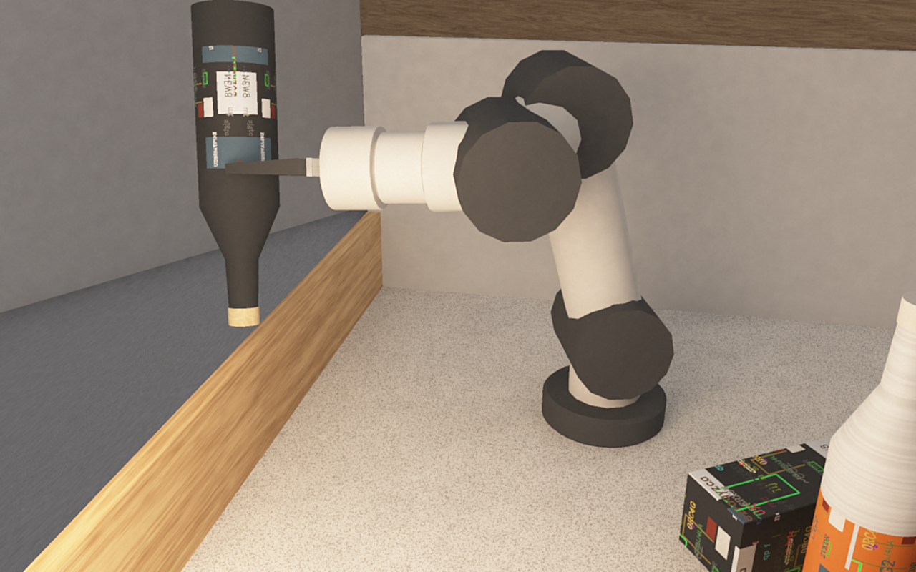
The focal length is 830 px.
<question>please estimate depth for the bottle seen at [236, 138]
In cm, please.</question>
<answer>Roughly 76.4 centimetres</answer>
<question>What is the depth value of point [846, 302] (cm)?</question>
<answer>Roughly 117.8 centimetres</answer>
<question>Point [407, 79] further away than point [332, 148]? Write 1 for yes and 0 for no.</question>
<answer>1</answer>
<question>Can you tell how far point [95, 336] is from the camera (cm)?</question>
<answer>Roughly 316.8 centimetres</answer>
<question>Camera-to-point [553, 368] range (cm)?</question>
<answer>Roughly 106.4 centimetres</answer>
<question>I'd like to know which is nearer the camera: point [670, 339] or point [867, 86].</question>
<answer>Point [670, 339]</answer>
